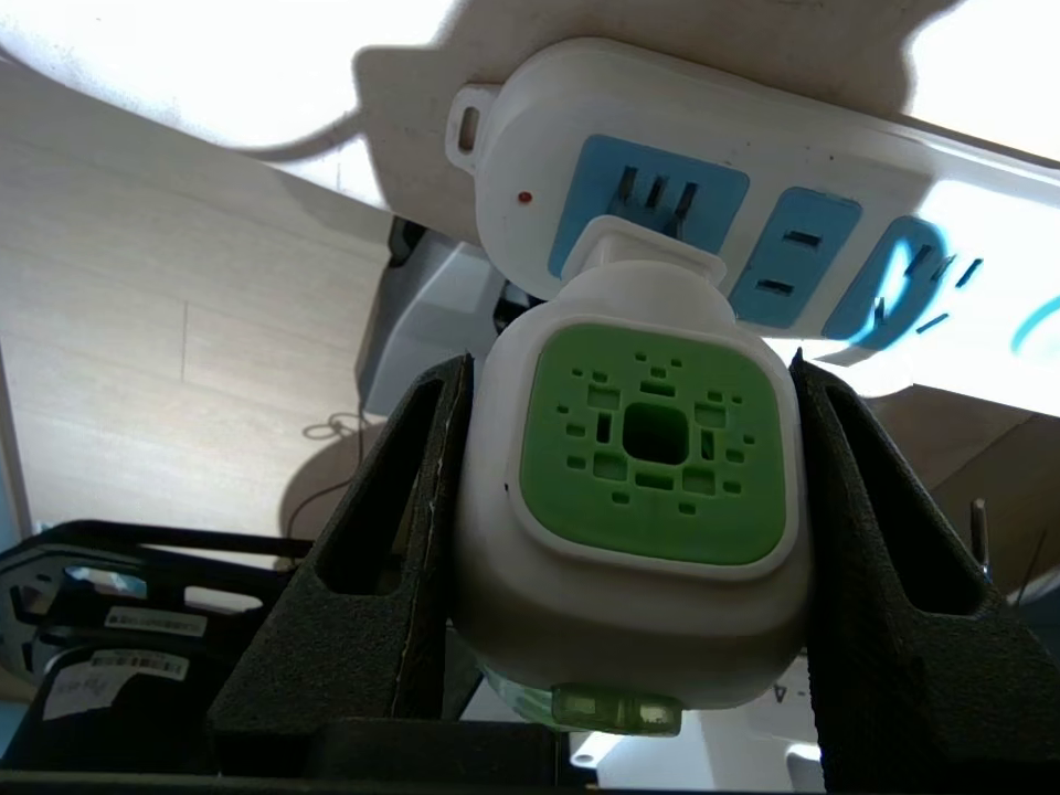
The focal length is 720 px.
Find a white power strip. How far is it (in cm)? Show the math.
Location: (1014, 285)
Edges: (813, 338), (869, 117)
Span in pixels = sqrt((869 - 813)**2 + (338 - 117)**2) = 228 px
Real span ~ 5.5 cm
Distance from the camera = focal length * real span / span in pixels = 720 * 5.5 / 228 = 17.4 cm
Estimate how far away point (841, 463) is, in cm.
9.0
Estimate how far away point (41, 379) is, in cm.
132.2
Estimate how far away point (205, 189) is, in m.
1.019
